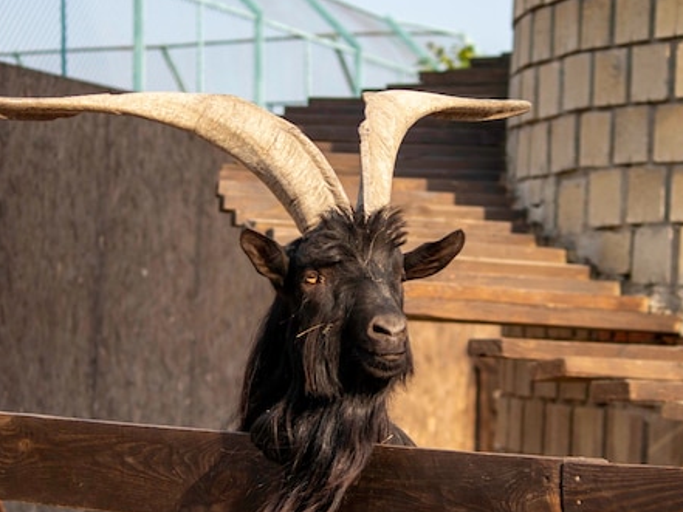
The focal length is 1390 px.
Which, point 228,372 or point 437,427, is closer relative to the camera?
point 437,427

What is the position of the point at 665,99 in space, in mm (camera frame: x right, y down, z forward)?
(1918, -927, 8342)

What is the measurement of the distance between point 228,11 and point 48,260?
4.92 metres

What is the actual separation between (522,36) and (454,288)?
2.54m

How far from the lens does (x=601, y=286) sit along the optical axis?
8508mm

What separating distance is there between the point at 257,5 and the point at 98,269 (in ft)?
16.7

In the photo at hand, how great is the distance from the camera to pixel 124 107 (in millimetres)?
4110

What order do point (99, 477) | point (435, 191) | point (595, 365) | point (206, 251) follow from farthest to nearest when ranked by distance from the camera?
point (206, 251) > point (435, 191) > point (595, 365) > point (99, 477)

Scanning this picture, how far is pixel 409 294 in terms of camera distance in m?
7.68

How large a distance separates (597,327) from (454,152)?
2524mm

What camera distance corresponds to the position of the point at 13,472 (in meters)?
3.73

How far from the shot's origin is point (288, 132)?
13.9 feet

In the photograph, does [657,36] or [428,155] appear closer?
[657,36]

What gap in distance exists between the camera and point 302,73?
1525 cm

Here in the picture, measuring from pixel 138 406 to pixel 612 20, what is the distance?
4.46 metres

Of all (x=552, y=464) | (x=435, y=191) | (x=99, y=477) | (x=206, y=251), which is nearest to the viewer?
(x=552, y=464)

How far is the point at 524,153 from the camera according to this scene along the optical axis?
9.55 metres

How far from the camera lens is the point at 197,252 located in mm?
11250

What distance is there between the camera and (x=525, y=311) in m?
8.04

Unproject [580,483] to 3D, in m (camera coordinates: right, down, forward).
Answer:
(0.50, 0.48, 2.94)

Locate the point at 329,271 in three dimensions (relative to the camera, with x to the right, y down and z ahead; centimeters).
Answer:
(-3, 4, 370)

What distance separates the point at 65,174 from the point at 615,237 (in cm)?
378
